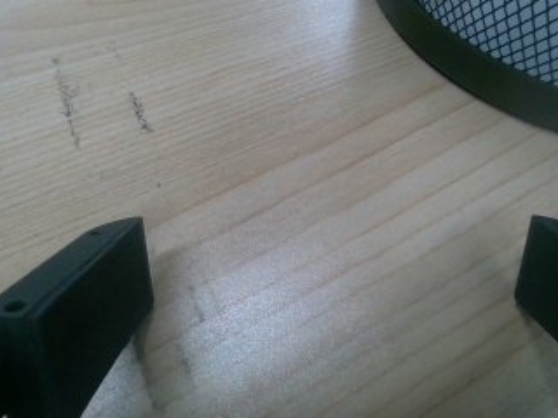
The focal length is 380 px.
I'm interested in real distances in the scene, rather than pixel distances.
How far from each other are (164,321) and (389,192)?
3.00 inches

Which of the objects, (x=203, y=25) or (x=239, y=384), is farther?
(x=203, y=25)

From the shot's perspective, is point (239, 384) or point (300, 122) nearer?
point (239, 384)

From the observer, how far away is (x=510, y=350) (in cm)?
9.6

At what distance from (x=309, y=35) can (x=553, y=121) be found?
0.093 metres

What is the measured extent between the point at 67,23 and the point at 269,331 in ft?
0.475

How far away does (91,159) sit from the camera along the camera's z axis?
126 millimetres

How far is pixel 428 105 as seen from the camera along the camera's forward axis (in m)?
0.133

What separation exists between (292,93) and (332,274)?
6.8 cm

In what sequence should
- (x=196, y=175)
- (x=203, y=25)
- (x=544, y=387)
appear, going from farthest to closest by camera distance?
(x=203, y=25) → (x=196, y=175) → (x=544, y=387)

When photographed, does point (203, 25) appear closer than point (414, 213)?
No

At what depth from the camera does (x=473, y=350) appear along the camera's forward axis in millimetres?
97

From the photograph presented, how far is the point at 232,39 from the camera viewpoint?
5.88 inches

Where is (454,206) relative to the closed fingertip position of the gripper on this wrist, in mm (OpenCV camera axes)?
(41, -8, 2)

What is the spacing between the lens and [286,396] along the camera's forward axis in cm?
9.4

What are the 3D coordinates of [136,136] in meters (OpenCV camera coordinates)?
(-0.048, -0.024, 0.130)

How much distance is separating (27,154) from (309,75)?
100mm

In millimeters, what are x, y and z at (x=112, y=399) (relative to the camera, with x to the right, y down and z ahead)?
(-39, 45, 90)

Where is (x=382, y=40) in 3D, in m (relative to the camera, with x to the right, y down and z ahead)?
(0.041, -0.067, 0.148)

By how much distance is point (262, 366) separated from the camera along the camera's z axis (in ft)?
0.319

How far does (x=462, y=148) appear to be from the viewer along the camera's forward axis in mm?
125

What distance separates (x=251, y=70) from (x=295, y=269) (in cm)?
7.8

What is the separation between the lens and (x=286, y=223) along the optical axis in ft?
0.376

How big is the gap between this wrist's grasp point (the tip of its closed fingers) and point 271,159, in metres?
0.031

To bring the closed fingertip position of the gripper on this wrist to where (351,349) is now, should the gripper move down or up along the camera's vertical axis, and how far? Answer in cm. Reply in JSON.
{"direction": "down", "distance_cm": 2.9}

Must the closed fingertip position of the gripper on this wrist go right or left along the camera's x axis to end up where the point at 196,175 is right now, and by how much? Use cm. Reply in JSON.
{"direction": "left", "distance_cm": 4.0}

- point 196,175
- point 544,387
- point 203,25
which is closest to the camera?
point 544,387
